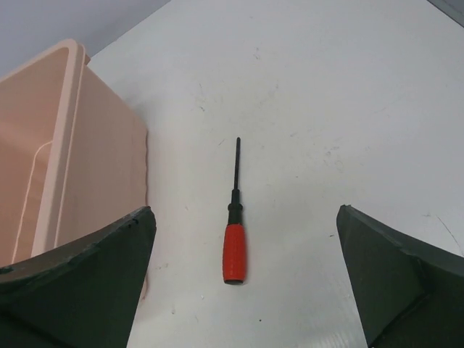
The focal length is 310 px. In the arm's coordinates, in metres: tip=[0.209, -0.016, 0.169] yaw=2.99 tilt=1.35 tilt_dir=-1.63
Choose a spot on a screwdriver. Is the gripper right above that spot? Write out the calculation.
Screwdriver: at (235, 251)
Where the gripper would land: (315, 267)
Error right in the picture ≈ -0.072 m
Error up in the picture ≈ 0.017 m
Picture right, in the arm's axes = (cos(yaw), sin(yaw)) = (cos(2.99), sin(2.99)) = (-0.989, 0.151)
Picture up, in the arm's axes = (-sin(yaw), cos(yaw)) = (-0.151, -0.989)
Move = error right × picture right + error up × picture up = -0.072 × (-0.989, 0.151) + 0.017 × (-0.151, -0.989) = (0.069, -0.028) m
Goal = tip + move = (0.209, -0.016) + (0.069, -0.028) = (0.278, -0.044) m
Length of the move = √(0.069² + (-0.028)²) = 0.074 m
Lined up (within 0.02 m)? 0.074 ≥ 0.02, so no
